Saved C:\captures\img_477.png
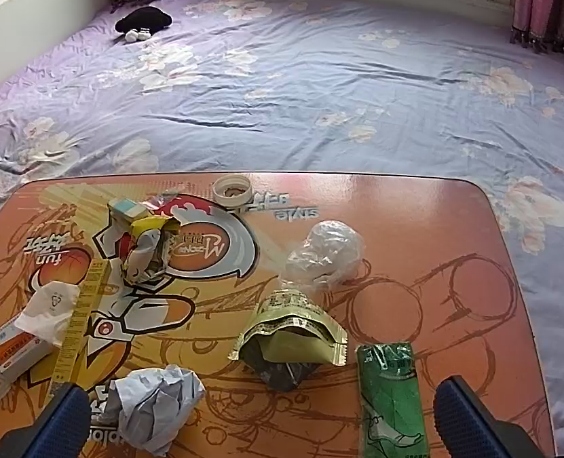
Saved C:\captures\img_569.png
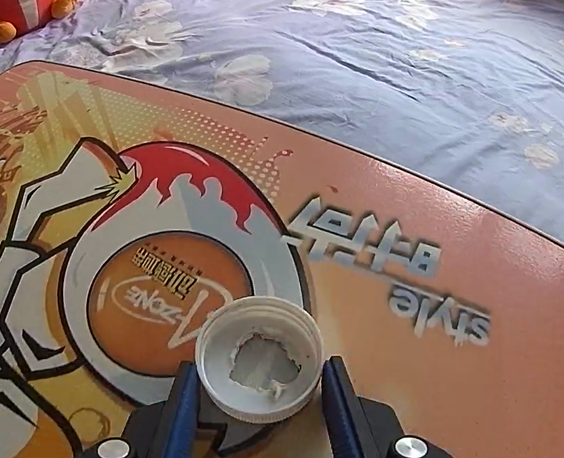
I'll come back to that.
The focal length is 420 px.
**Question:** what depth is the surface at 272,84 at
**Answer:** ~26.5 inches

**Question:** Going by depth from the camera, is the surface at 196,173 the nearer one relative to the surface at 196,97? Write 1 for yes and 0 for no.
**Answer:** 1

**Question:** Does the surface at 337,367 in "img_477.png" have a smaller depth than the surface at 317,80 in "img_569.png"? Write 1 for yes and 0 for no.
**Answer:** 1

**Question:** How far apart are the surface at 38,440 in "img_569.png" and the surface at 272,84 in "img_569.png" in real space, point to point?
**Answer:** ~25.6 inches

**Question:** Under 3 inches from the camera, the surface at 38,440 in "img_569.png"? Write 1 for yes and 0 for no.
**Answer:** 0

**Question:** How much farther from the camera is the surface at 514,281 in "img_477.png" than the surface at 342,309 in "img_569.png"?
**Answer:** 7.1 inches

